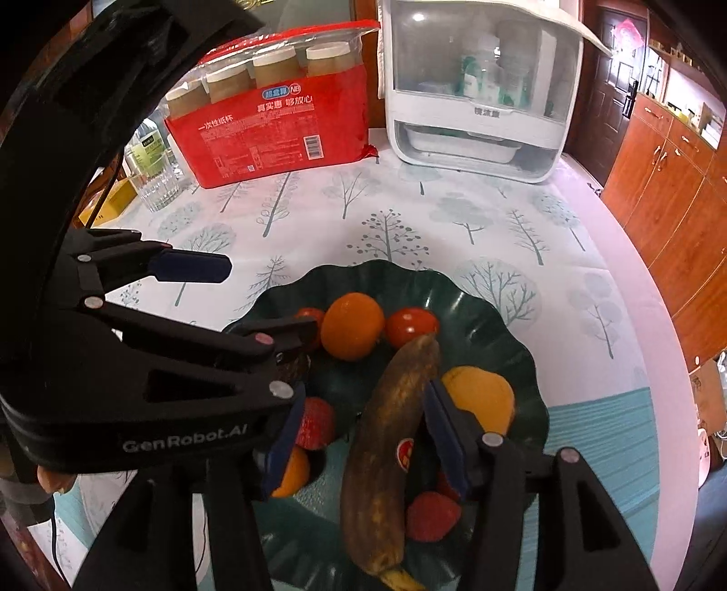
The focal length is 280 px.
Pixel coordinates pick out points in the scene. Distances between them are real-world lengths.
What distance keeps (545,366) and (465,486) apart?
0.561 ft

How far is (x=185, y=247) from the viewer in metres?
0.30

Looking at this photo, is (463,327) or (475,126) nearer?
(463,327)

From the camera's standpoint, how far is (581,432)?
15.3cm

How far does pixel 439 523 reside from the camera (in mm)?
113

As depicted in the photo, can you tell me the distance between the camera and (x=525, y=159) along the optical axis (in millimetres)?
304

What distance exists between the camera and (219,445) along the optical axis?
0.06 meters

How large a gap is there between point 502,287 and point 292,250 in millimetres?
207

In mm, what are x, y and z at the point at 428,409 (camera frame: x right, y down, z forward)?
(27, 41, 110)

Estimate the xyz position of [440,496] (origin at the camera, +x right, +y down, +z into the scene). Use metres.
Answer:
(0.042, 0.101, 0.124)

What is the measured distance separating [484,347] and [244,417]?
166 millimetres

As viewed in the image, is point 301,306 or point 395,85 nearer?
point 301,306

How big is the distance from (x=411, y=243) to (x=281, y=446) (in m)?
0.23

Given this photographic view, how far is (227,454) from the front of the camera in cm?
6.4

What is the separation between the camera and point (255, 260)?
0.884ft

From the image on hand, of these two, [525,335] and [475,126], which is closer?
[525,335]

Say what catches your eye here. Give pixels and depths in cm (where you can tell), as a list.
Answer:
- white sterilizer box (477, 91): 23.6 cm
- glass (157, 187)
- brown banana (391, 432): 13.6 cm
- yellow fruit (480, 398): 13.2 cm
- dark green wavy plate (477, 318): 19.0 cm

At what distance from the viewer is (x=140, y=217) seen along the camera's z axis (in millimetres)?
368
